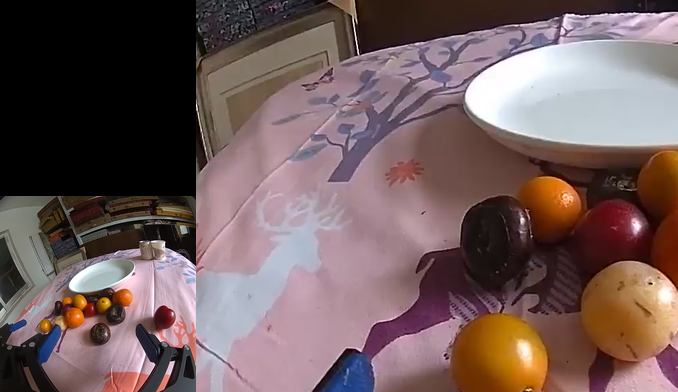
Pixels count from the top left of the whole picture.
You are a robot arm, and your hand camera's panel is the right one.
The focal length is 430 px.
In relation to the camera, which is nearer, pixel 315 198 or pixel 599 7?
pixel 315 198

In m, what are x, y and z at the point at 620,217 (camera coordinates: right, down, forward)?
(0.083, 0.009, 0.181)

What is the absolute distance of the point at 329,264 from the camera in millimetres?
265

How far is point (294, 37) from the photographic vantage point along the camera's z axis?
1215 millimetres

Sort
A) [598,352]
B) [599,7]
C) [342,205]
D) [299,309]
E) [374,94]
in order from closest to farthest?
1. [598,352]
2. [299,309]
3. [342,205]
4. [374,94]
5. [599,7]

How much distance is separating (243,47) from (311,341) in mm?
1330

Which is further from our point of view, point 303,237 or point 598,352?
point 303,237

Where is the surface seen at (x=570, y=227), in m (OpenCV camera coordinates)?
(0.070, 0.016, 0.216)

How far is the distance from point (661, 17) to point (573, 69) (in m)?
0.330

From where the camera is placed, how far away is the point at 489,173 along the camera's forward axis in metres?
0.300

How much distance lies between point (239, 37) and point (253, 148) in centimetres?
113.8

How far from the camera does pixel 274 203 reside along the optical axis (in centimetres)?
34.6

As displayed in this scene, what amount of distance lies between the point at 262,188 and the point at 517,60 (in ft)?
0.897

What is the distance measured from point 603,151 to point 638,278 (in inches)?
3.87

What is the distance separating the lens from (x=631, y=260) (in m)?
0.161

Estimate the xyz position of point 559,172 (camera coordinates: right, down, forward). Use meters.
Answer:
(0.083, -0.016, 0.280)

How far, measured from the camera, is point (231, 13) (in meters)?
1.311

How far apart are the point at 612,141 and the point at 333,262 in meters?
0.210

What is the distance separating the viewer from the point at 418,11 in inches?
47.10

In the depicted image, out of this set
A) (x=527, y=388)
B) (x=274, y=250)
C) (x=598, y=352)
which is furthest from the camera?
(x=274, y=250)

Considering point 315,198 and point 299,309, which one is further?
point 315,198

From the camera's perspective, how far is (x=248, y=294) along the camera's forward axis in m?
0.257

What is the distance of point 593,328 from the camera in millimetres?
153
